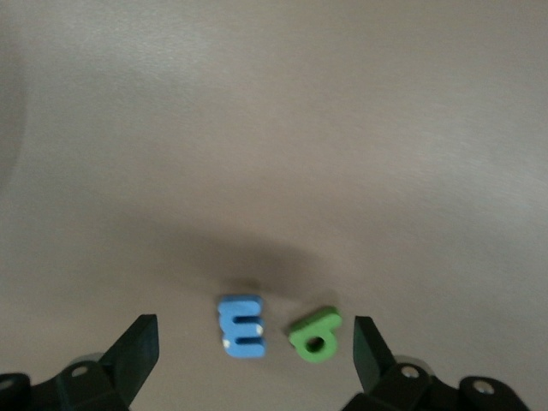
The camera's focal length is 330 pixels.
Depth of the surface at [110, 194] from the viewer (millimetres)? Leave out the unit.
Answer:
186
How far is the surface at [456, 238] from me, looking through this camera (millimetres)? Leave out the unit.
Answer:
179
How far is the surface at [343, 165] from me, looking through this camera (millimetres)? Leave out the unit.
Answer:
175
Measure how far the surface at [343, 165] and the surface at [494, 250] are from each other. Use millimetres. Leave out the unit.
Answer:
95
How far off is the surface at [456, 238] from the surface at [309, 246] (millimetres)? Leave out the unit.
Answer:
80
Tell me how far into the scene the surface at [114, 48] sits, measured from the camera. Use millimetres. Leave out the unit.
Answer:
169
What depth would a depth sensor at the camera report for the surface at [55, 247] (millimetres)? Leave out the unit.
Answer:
195
